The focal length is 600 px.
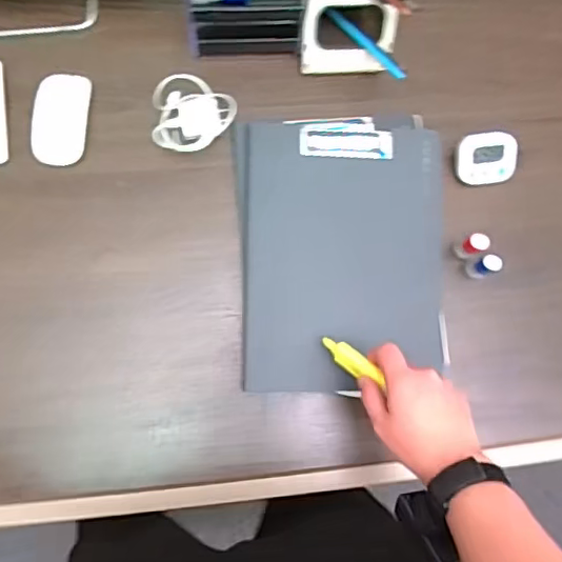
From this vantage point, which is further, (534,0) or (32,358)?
(534,0)

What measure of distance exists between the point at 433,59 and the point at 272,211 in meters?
0.311

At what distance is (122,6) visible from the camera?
2.493 feet

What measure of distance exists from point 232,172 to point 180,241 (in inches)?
4.15

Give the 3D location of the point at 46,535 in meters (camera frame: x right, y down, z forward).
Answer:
(-0.518, 0.562, 1.323)

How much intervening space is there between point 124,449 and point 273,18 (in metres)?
0.541

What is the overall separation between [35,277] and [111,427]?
0.203 meters

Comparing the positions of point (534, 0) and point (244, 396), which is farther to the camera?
point (534, 0)

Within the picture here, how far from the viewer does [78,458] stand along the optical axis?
70.2cm

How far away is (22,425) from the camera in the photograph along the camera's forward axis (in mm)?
709

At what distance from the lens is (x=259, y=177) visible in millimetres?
715

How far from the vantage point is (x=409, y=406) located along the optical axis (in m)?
0.555

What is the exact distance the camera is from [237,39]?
0.733m

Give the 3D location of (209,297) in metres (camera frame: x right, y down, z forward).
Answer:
(-0.086, 0.020, 0.724)

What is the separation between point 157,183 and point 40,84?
0.182 metres

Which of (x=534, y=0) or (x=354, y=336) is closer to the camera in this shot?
(x=354, y=336)

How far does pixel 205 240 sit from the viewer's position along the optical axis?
0.731m

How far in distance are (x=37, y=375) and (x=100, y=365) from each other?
76 millimetres

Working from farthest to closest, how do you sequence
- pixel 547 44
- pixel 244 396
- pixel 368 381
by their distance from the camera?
pixel 547 44
pixel 244 396
pixel 368 381

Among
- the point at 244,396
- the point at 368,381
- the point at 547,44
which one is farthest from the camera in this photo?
the point at 547,44

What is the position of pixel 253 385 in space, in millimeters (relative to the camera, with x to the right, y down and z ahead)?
(-33, 122, 699)

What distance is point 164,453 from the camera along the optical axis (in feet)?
2.289

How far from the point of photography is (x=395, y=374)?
57.5 centimetres
